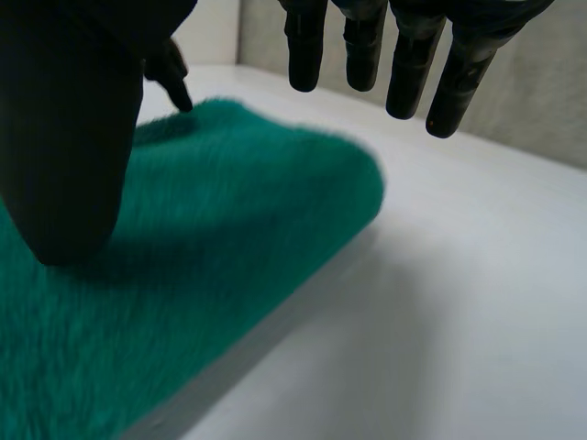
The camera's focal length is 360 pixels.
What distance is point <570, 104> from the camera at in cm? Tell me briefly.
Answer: The range from the camera to point <570, 104> is 47.9 cm.
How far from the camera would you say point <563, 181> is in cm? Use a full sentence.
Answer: Seen from the camera, point <563, 181> lies at a depth of 43.4 cm.
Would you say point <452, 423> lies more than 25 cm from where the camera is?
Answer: no
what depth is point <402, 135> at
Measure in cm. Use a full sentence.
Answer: From where the picture was taken, point <402, 135> is about 49.4 cm away.
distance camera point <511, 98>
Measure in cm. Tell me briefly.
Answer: By my estimate, point <511, 98> is 52.2 cm from the camera.
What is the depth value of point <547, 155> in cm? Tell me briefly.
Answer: Point <547, 155> has a depth from the camera of 51.3 cm.
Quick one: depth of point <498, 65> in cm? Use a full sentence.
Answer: The distance from the camera to point <498, 65> comes out to 52.1 cm.
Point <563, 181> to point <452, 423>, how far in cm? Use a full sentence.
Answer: A string stretched from point <563, 181> to point <452, 423> would measure 41.9 cm.
